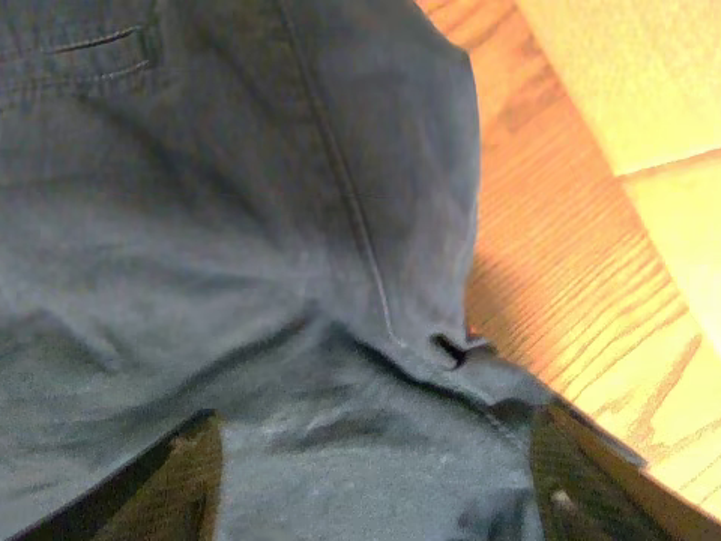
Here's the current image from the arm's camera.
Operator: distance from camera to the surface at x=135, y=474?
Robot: 2.8 in
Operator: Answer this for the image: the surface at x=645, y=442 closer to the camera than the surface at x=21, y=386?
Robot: nope
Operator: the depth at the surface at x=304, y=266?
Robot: 7.0 in
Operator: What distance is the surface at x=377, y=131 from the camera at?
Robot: 6.8 in
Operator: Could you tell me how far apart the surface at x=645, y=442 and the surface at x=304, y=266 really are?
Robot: 10.2 in
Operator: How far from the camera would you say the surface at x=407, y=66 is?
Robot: 6.8 in
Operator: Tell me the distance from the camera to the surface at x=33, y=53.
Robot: 6.5 in
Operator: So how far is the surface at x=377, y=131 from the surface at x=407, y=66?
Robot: 1.0 in
